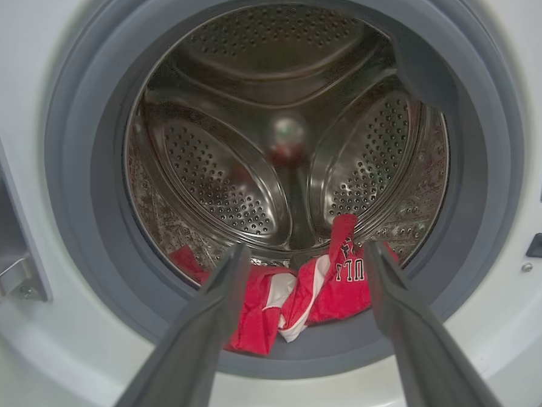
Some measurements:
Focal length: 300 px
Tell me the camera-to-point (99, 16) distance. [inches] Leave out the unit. 7
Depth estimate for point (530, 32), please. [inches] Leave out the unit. 6
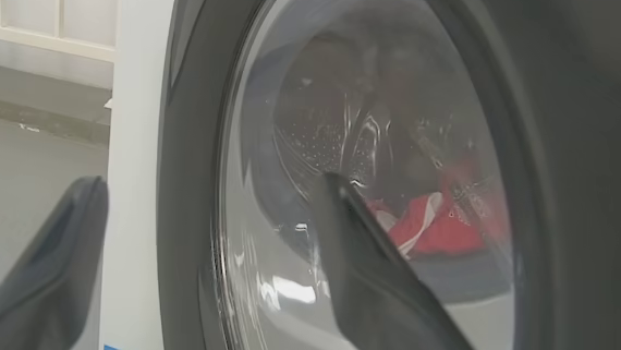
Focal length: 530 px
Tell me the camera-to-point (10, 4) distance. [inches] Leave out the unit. 52
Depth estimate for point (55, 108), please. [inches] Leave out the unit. 54
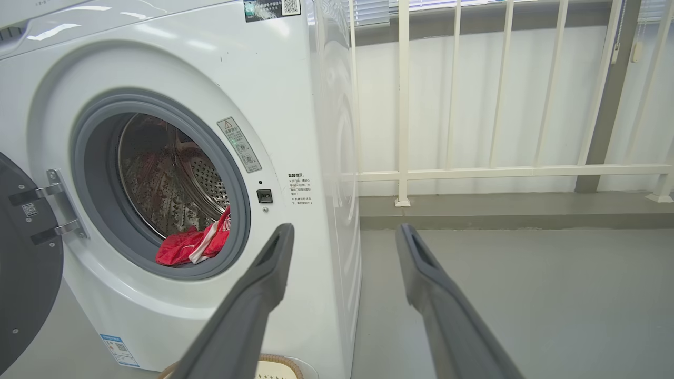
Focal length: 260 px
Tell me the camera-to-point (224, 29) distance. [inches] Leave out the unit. 12
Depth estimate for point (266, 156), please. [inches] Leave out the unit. 15
